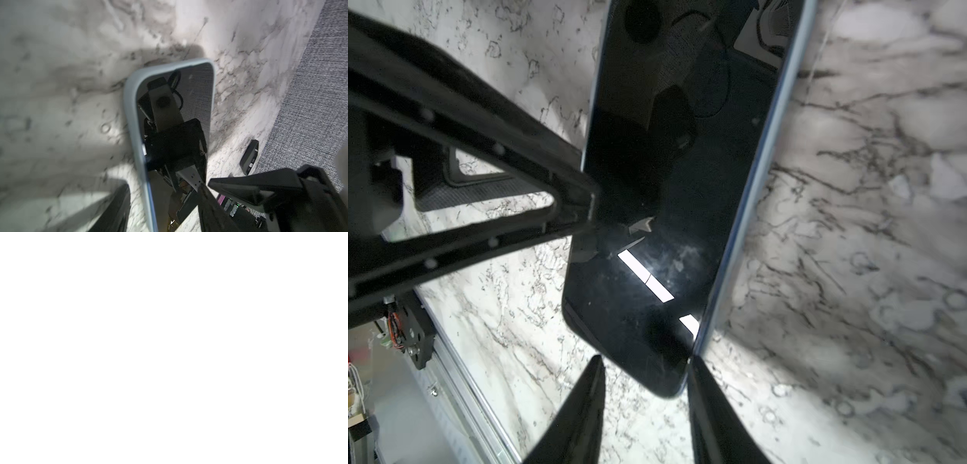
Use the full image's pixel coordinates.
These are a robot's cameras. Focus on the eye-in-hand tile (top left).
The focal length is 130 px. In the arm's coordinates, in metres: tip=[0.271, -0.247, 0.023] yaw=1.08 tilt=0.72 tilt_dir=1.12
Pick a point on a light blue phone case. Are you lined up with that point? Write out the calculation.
Light blue phone case: pixel (131, 109)
Where the gripper would land, going straight down: (157, 188)
Gap right in the image ≈ -0.010 m
Gap up in the image ≈ 0.058 m
Image right, in the arm's axes = (cos(yaw), sin(yaw)) = (cos(1.08), sin(1.08)) = (0.471, 0.882)
Image up, in the arm's axes = (-sin(yaw), cos(yaw)) = (-0.882, 0.471)
Move = gap right × image right + gap up × image up = -0.010 × (0.471, 0.882) + 0.058 × (-0.882, 0.471) = (-0.056, 0.018) m
Goal = tip + move = (0.271, -0.247) + (-0.056, 0.018) = (0.215, -0.229) m
Length of the move = √((-0.056)² + 0.018²) = 0.059 m
Lined up (within 0.02 m)? 0.059 ≥ 0.02, so no
